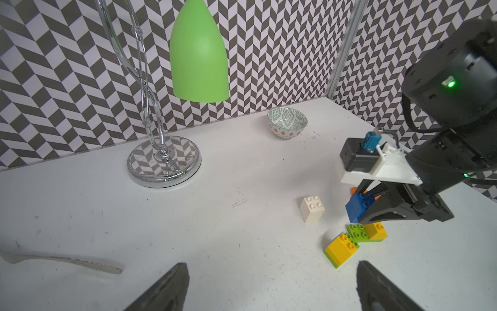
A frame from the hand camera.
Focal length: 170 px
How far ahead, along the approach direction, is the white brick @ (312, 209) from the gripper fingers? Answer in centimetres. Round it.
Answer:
The along-axis distance from the fingertips to the white brick @ (312, 209) works out to 19 centimetres.
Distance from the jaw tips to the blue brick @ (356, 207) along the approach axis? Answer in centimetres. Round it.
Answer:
Looking down the gripper's axis, the fingertips are behind the blue brick @ (356, 207) by 16 centimetres.
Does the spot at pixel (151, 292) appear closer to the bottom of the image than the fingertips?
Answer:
Yes.
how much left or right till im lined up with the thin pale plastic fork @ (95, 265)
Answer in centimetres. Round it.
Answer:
The sideways correction needed to align the end effector with the thin pale plastic fork @ (95, 265) is 23 centimetres left.
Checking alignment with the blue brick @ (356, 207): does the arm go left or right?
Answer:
Relative to the end effector, the blue brick @ (356, 207) falls on the right.
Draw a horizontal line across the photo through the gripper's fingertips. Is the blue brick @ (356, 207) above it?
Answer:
Yes.
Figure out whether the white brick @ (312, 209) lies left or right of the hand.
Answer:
Relative to the gripper, the white brick @ (312, 209) is on the right.
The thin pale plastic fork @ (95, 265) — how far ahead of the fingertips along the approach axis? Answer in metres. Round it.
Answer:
Measured along the approach axis, the fingertips are short of the thin pale plastic fork @ (95, 265) by 0.09 metres.
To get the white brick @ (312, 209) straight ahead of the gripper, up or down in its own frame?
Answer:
In the gripper's frame, the vertical direction toward the white brick @ (312, 209) is down.
